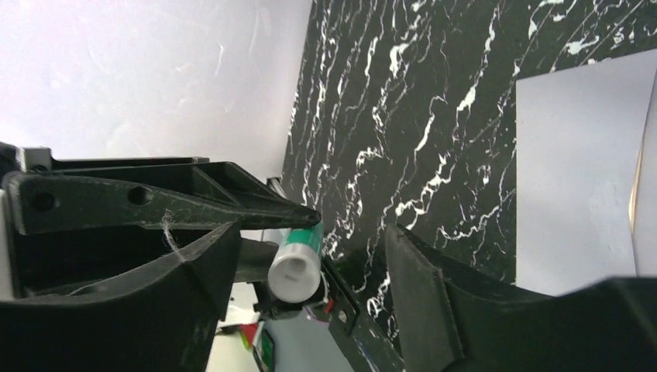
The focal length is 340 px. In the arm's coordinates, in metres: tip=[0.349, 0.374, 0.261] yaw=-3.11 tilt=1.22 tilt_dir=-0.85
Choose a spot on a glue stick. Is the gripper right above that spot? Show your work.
Glue stick: pixel (295, 269)
Where the gripper would land: (571, 200)
Gap right in the image ~ 0.004 m
Gap up in the image ~ -0.016 m
Image right, in the arm's axes = (cos(yaw), sin(yaw)) = (cos(-3.11), sin(-3.11)) = (-1.000, -0.032)
Image up, in the arm's axes = (-sin(yaw), cos(yaw)) = (0.032, -1.000)
Move = gap right * image right + gap up * image up = 0.004 * (-1.000, -0.032) + (-0.016) * (0.032, -1.000) = (-0.005, 0.016) m
Target = tip + move = (0.349, 0.374) + (-0.005, 0.016) = (0.344, 0.390) m
Length of the move = sqrt((-0.005)**2 + 0.016**2) = 0.017 m
Lined up (within 0.02 m)? 0.017 < 0.02, so yes
